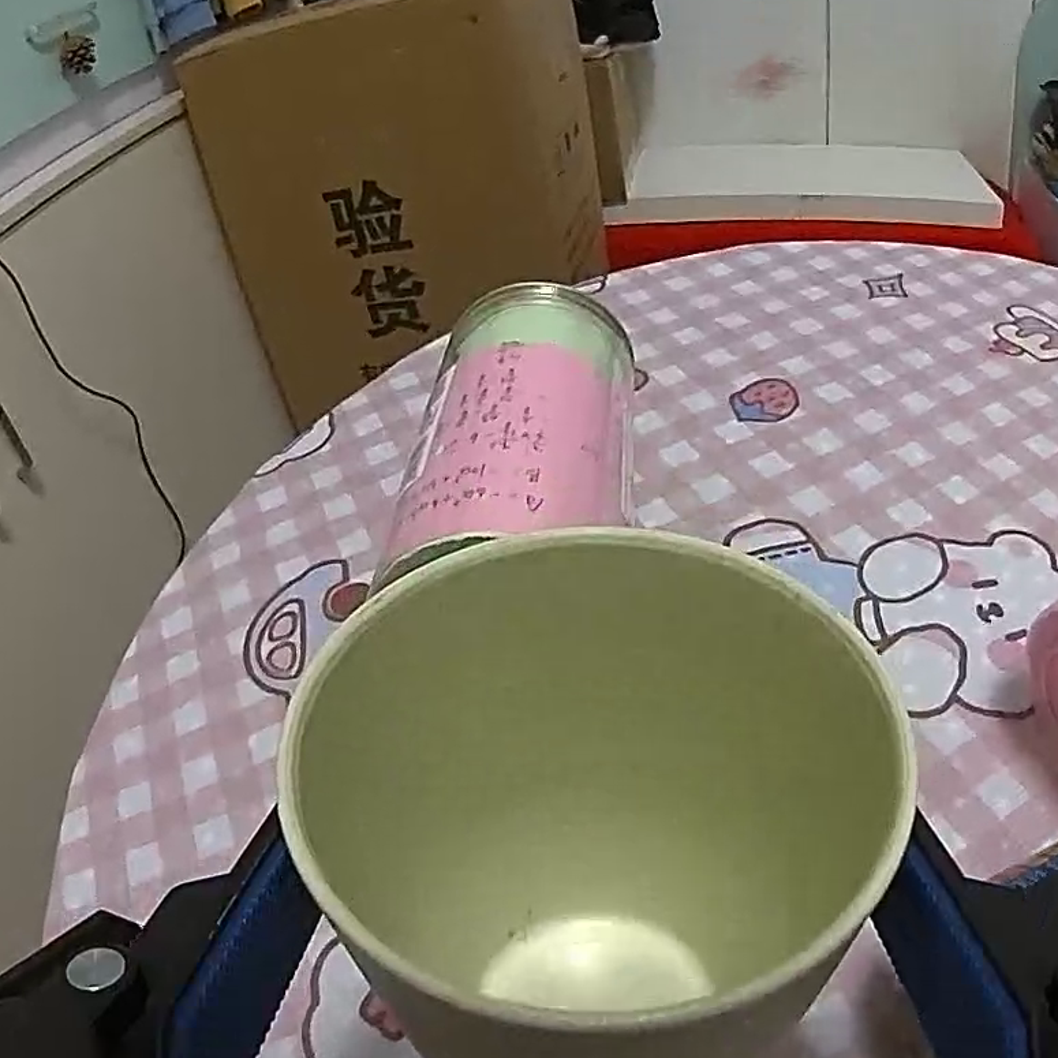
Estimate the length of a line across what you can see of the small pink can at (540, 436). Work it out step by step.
Physical size ≈ 6.0 cm
Opposite edges: (420, 434), (630, 438)
Size in the image = √((630 − 420)² + (438 − 434)²) = 210 px
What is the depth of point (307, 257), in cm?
99.8
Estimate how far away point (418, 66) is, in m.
0.787
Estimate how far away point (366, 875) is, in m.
0.117
